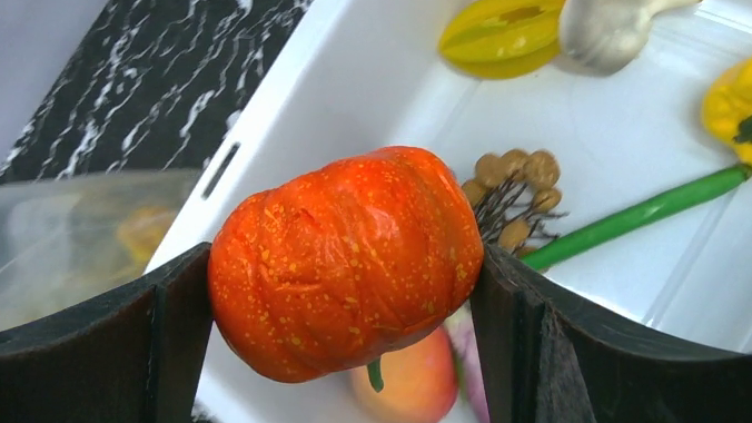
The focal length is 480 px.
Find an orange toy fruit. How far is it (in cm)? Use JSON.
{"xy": [346, 227], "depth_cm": 10.3}
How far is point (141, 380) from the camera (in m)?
0.090
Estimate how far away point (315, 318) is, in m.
0.102
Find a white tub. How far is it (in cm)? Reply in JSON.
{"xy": [346, 59], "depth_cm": 30.3}
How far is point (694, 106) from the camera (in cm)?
34.2
